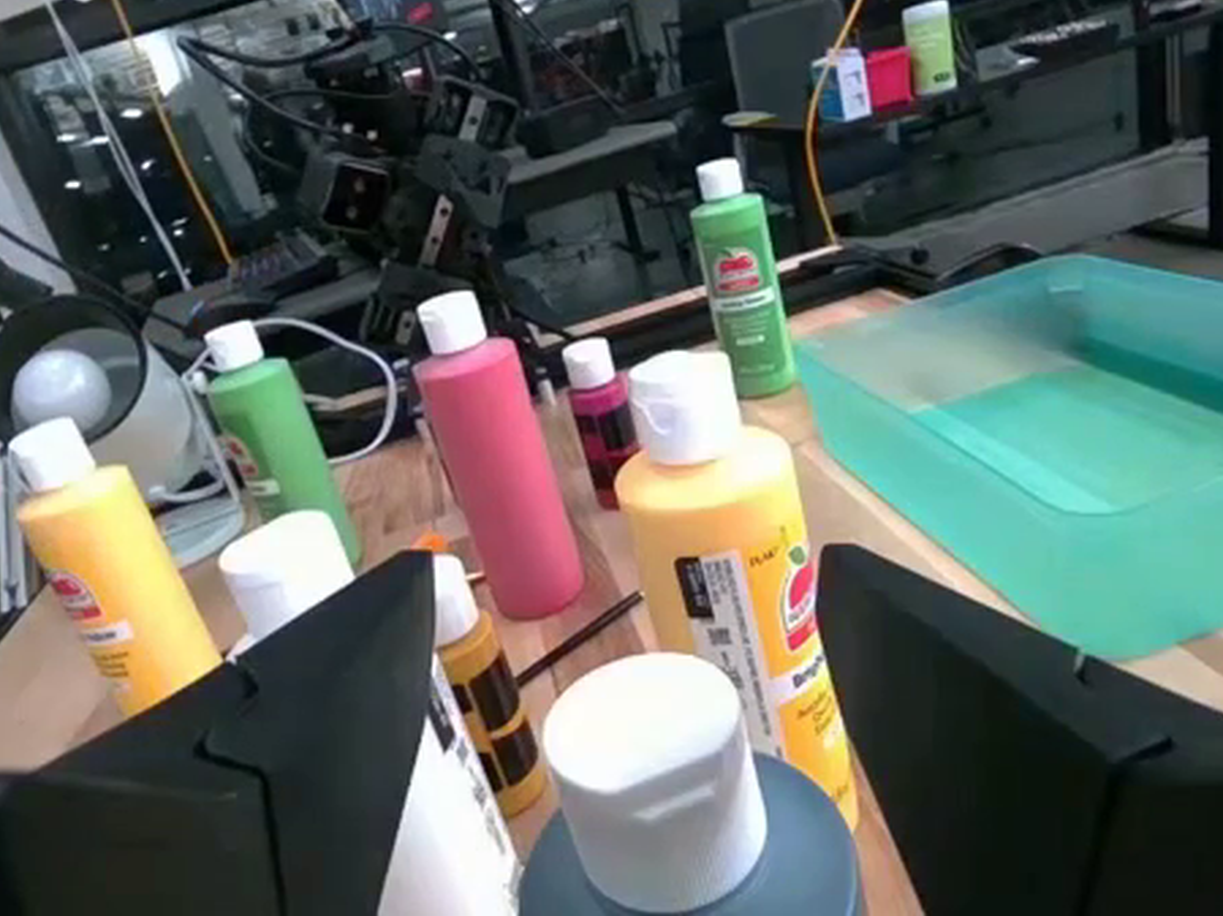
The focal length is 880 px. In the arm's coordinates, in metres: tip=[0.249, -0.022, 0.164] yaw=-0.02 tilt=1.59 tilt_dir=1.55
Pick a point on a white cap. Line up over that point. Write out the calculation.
White cap: at (645, 748)
Spot straight below the gripper: (706, 787)
Offset right in the image ≈ -0.007 m
Offset up in the image ≈ 0.006 m
Image right, in the arm's axes = (cos(yaw), sin(yaw)) = (cos(-0.02), sin(-0.02)) = (1.000, -0.020)
Image up, in the arm's axes = (-sin(yaw), cos(yaw)) = (0.020, 1.000)
Move = offset right × image right + offset up × image up = -0.007 × (1.000, -0.020) + 0.006 × (0.020, 1.000) = (-0.007, 0.006) m
Target = tip + move = (0.249, -0.022) + (-0.007, 0.006) = (0.242, -0.016) m
Length of the move = √((-0.007)² + 0.006²) = 0.009 m
Lined up before moving (within 0.02 m)? 0.009 < 0.02, so yes
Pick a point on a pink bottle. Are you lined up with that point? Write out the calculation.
Pink bottle: at (482, 422)
Spot straight below the gripper: (706, 787)
Offset right in the image ≈ -0.068 m
Offset up in the image ≈ 0.285 m
Image right, in the arm's axes = (cos(yaw), sin(yaw)) = (cos(-0.02), sin(-0.02)) = (1.000, -0.020)
Image up, in the arm's axes = (-sin(yaw), cos(yaw)) = (0.020, 1.000)
Move = offset right × image right + offset up × image up = -0.068 × (1.000, -0.020) + 0.285 × (0.020, 1.000) = (-0.062, 0.286) m
Target = tip + move = (0.249, -0.022) + (-0.062, 0.286) = (0.187, 0.264) m
Length of the move = √((-0.062)² + 0.286²) = 0.293 m
Lined up (within 0.02 m)? 0.293 ≥ 0.02, so no
